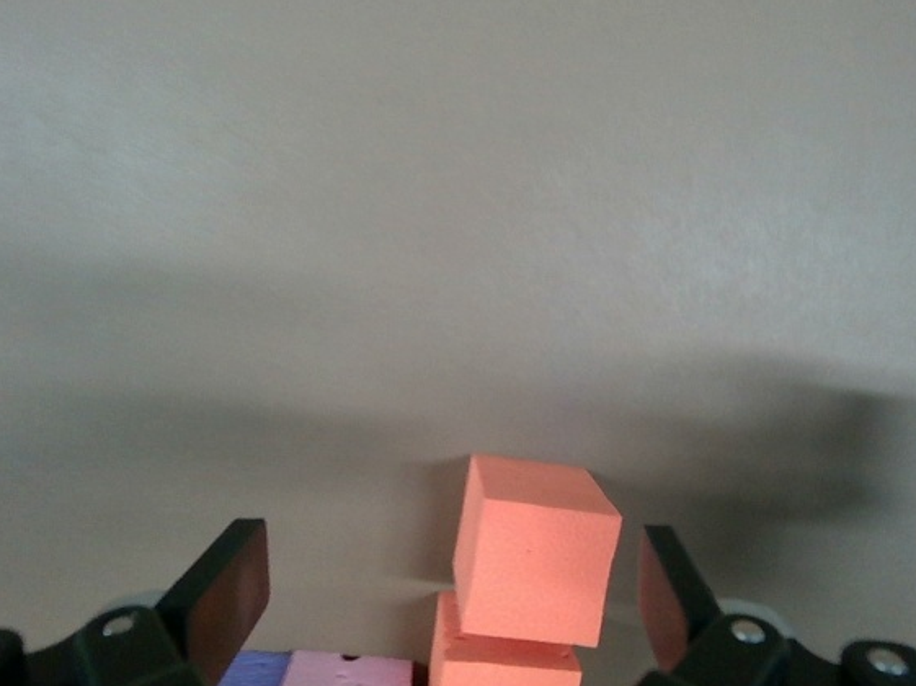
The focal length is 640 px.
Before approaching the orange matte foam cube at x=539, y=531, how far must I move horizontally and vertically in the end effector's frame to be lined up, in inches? 1.1 to the right and 1.3 down
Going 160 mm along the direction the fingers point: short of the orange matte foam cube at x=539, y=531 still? No
